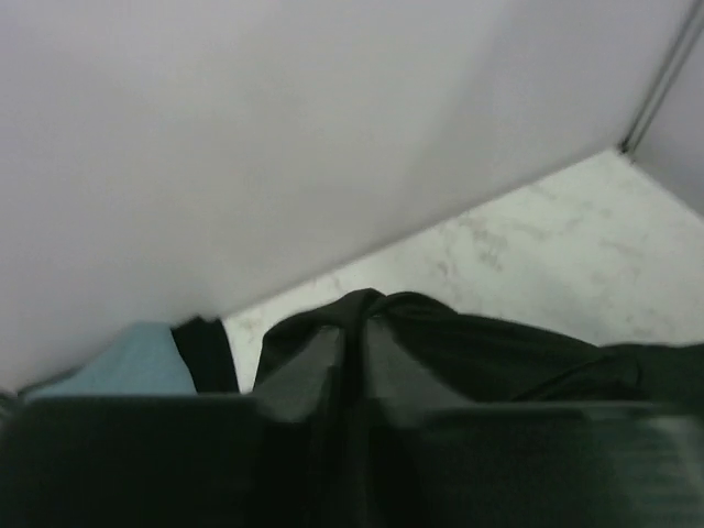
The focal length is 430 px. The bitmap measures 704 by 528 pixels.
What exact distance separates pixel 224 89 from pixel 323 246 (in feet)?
1.011

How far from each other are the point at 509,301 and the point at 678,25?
1.717 ft

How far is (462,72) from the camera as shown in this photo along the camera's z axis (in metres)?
0.567

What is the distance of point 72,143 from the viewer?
0.414 meters

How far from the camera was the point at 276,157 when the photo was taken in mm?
533

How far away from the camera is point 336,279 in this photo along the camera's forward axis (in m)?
0.737

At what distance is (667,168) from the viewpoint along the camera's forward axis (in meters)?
0.839

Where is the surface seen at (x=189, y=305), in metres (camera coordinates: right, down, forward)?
(-0.258, 0.061, 0.658)

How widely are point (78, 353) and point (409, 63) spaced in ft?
2.011

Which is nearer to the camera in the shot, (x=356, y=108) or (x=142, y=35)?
(x=142, y=35)

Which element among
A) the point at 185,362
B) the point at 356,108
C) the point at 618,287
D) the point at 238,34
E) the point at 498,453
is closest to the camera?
the point at 498,453

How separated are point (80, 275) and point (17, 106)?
223mm

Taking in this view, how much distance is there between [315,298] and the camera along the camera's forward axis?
0.720 metres

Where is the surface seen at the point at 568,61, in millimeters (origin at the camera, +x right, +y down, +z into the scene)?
(314, -306, 638)

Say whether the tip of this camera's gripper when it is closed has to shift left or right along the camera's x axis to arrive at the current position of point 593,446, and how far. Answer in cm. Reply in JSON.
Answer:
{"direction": "right", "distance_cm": 1.9}

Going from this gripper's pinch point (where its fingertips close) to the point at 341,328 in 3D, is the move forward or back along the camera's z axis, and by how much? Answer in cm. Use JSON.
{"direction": "back", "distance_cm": 2.7}

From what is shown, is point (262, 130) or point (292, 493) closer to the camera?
point (292, 493)

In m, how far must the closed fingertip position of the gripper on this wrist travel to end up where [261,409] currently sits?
0.116

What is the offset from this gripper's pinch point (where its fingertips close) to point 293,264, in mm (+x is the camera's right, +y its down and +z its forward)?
(-103, -20, 548)

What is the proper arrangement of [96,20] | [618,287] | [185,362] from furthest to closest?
[618,287]
[185,362]
[96,20]

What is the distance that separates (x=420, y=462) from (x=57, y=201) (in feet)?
1.752

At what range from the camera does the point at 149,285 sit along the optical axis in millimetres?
592

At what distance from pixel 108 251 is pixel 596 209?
78.3 centimetres

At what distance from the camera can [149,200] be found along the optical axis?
1.633 feet

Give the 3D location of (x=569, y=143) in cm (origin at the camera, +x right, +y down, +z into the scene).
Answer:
(39.3, -22.7, 79.6)

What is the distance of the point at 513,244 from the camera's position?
748 mm
